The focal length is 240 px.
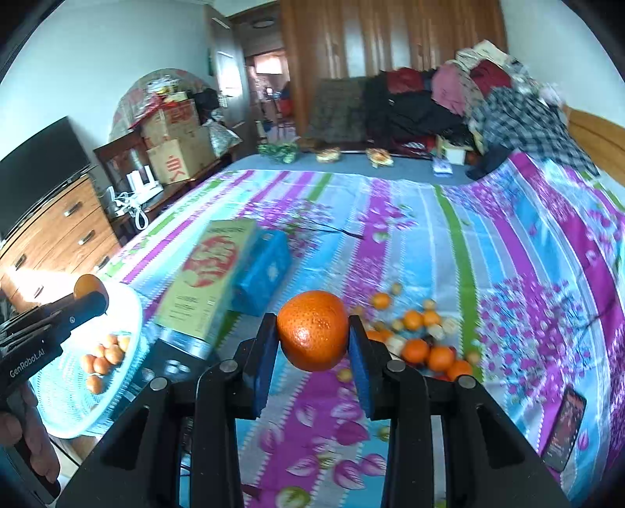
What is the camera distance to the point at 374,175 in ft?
3.072

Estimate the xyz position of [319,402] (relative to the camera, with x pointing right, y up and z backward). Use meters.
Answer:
(0.011, -0.208, -0.307)

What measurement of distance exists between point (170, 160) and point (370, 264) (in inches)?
63.04

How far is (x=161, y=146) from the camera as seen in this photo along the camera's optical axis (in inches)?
52.26

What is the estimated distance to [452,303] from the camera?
0.417m

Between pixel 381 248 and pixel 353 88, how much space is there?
160.8 centimetres

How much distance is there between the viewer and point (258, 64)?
2186 millimetres

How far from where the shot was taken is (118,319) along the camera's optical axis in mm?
394

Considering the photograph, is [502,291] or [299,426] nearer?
[299,426]

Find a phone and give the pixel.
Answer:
[564, 426]

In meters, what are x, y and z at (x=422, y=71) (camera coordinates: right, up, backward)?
(0.739, 1.260, -1.104)

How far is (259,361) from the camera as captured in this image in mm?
81

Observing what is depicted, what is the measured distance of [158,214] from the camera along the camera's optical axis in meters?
1.291

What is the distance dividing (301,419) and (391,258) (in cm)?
39.5

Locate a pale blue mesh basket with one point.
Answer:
(129, 309)

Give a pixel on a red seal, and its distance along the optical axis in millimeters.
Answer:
(209,270), 380 millimeters

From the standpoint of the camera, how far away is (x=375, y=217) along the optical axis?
67.8 centimetres

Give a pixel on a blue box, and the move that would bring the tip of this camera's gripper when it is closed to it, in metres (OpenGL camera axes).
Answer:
(264,274), offset (-0.090, 0.011, -0.311)

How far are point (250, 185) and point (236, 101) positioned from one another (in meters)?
1.790

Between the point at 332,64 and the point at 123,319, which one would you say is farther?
the point at 332,64
